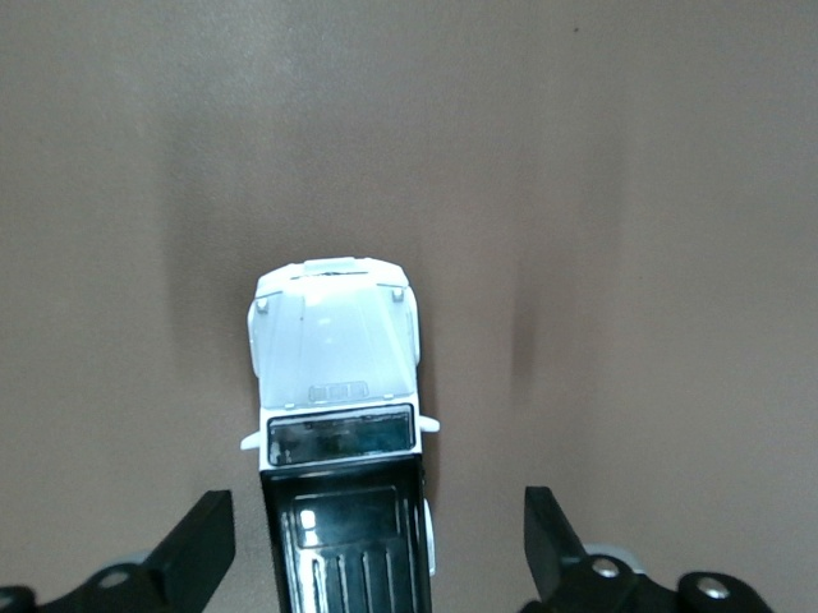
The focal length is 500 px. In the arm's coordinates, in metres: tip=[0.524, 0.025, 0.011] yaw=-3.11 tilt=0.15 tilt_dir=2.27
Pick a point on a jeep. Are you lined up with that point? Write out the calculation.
Jeep: at (335, 370)
Where the gripper would land: (381, 499)
Error right in the image: about -0.012 m
Error up in the image: about 0.048 m
Image right, in the arm's axes = (cos(yaw), sin(yaw)) = (cos(-3.11), sin(-3.11)) = (-1.000, -0.032)
Image up, in the arm's axes = (-sin(yaw), cos(yaw)) = (0.032, -1.000)
Move = error right * image right + error up * image up = -0.012 * (-1.000, -0.032) + 0.048 * (0.032, -1.000) = (0.014, -0.048) m
Goal = tip + move = (0.524, 0.025) + (0.014, -0.048) = (0.538, -0.023) m
Distance to move = sqrt(0.014^2 + (-0.048)^2) = 0.050 m
Lined up (within 0.02 m)? 0.050 >= 0.02, so no
